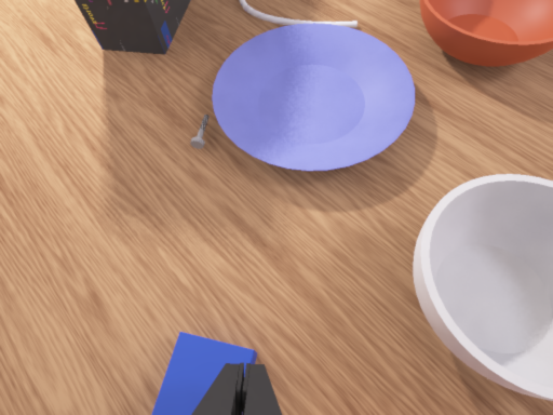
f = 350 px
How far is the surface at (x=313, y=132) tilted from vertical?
Approximately 90°
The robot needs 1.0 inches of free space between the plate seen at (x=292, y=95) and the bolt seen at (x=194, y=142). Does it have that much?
No
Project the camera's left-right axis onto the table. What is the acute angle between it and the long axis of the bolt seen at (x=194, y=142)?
Approximately 80°
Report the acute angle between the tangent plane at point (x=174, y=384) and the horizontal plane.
Approximately 0°
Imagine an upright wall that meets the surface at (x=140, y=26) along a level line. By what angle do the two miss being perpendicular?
Approximately 90°
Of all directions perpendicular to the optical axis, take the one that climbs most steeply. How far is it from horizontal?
Approximately 28°
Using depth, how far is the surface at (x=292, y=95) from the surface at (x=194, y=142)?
Approximately 3.3 inches
